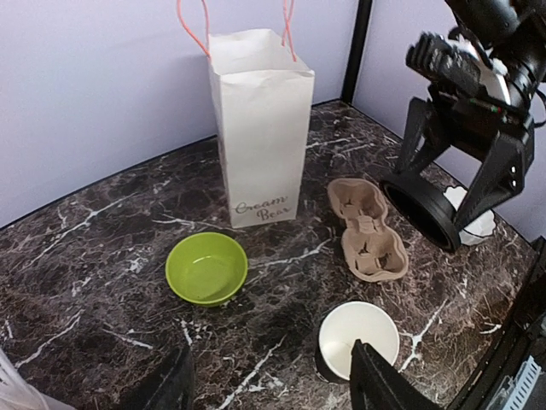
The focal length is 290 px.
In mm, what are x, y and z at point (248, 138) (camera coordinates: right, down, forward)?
(-22, -86, 369)

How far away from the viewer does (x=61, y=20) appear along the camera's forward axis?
13.41 inches

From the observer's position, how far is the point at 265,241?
48.1 centimetres

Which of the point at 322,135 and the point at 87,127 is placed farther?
the point at 322,135

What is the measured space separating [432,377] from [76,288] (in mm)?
562

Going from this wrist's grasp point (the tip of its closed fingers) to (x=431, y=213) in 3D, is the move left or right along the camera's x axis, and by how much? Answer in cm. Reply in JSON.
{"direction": "right", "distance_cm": 11.3}

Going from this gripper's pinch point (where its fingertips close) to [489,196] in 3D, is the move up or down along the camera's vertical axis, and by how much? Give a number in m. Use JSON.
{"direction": "up", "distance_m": 0.061}

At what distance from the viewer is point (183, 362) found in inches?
3.09

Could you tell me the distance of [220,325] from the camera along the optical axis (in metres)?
0.379

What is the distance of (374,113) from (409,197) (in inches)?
28.74

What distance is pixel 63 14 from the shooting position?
33.7cm

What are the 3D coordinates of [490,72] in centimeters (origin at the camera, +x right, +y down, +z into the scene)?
(16.3, -9.7, 15.3)

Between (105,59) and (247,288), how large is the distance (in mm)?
476

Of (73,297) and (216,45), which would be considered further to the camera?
(216,45)

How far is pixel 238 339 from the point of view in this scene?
366 millimetres

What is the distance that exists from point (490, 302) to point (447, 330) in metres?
0.123

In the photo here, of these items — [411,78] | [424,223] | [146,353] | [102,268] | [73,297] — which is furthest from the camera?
[411,78]

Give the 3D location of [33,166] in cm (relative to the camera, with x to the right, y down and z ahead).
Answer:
(-47.2, -8.1, 46.1)

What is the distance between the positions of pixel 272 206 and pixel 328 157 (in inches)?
9.41

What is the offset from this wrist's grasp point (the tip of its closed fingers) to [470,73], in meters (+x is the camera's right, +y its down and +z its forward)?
(0.124, -0.136, 0.044)

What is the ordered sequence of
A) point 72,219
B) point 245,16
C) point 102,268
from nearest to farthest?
point 102,268 → point 72,219 → point 245,16

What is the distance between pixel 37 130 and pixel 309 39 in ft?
2.203

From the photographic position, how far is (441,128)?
224 millimetres

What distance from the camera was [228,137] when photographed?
0.361 m

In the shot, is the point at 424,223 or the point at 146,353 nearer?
the point at 424,223

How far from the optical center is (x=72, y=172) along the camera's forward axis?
53.0cm

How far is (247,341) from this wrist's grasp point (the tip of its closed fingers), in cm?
30.3
